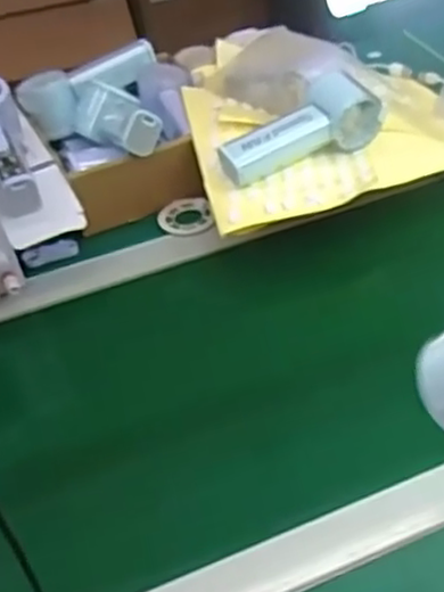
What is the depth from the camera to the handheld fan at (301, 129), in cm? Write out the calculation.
Edges: (236, 185), (370, 91)
Actual span parallel to the image plane: about 15.2 cm
Span in pixels = sqrt((370 - 236)^2 + (185 - 91)^2) = 164 px
Focal length: about 770 px
Distance = focal length * actual span / span in pixels = 770 * 15.2 / 164 = 71.4 cm
